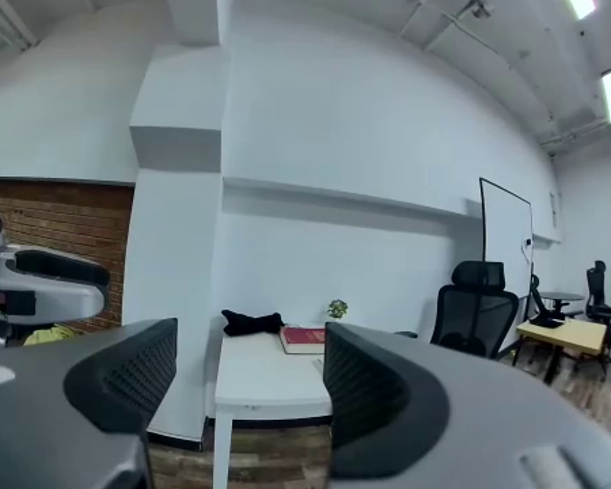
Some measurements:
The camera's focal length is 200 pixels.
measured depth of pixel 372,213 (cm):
126
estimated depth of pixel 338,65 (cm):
105
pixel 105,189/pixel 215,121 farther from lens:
pixel 105,189
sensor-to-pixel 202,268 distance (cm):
79
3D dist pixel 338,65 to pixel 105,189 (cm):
161
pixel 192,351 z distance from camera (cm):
77
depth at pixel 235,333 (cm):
82
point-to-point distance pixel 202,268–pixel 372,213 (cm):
100
